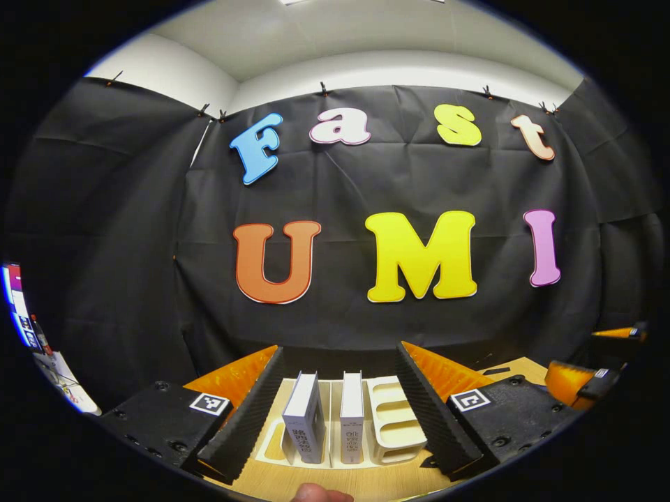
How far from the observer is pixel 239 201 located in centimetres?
78.3

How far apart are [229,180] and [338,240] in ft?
1.759

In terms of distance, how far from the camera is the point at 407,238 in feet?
2.131

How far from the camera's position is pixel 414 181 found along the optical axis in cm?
66.4

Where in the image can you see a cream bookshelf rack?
[391,425]

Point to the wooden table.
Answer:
(340,480)

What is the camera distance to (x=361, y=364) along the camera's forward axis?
0.622 metres

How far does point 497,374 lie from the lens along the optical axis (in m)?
0.470

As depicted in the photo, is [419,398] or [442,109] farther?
[442,109]

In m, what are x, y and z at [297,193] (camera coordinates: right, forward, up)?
(-0.132, 0.749, 0.230)

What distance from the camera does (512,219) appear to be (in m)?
0.551

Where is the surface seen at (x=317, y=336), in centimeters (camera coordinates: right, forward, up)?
(-5.6, 66.4, -31.2)

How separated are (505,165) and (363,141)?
54.0 cm

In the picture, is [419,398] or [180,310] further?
[180,310]

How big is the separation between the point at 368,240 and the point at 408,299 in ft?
0.785

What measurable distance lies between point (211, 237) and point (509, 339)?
1145mm

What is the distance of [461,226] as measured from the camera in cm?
61.2

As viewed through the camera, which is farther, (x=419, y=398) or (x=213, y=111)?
(x=213, y=111)

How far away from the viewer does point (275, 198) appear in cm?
76.3
